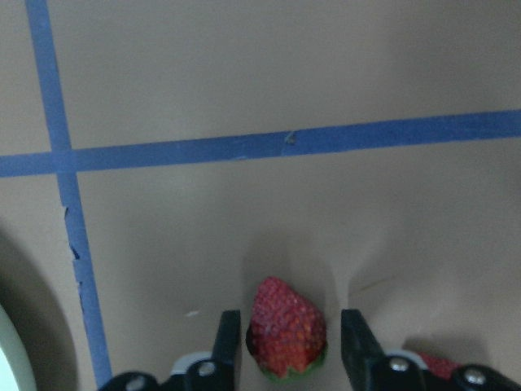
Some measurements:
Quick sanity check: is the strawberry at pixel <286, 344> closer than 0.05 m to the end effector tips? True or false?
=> true
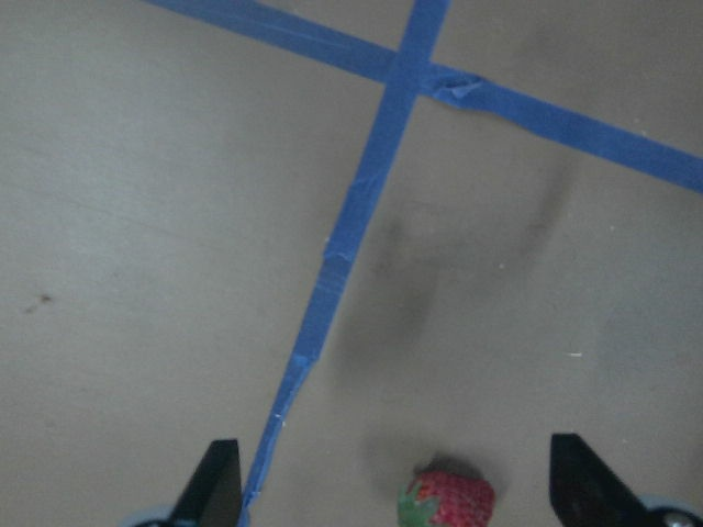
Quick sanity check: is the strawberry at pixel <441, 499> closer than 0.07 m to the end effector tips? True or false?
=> true
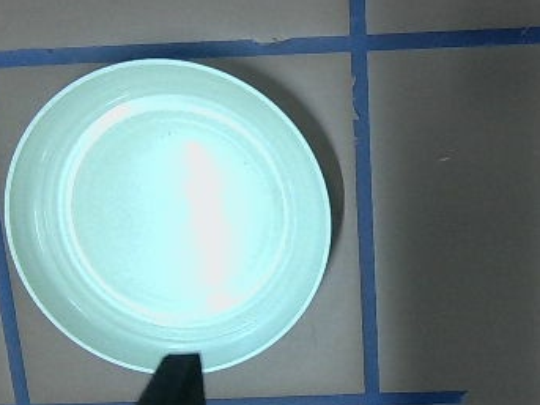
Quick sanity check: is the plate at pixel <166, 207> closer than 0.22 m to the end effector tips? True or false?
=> false
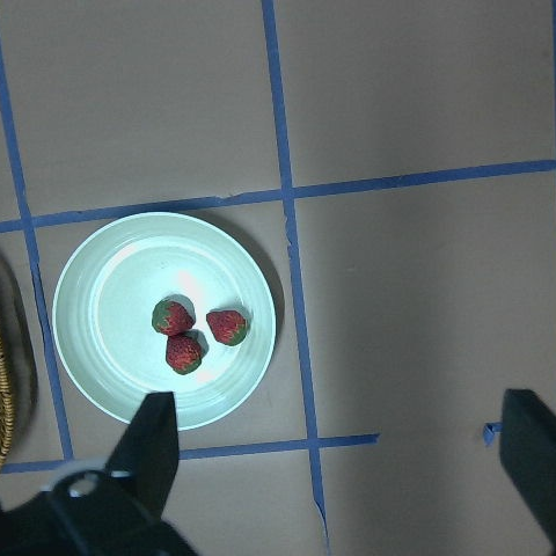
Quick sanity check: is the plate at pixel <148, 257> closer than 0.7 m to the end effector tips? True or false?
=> true
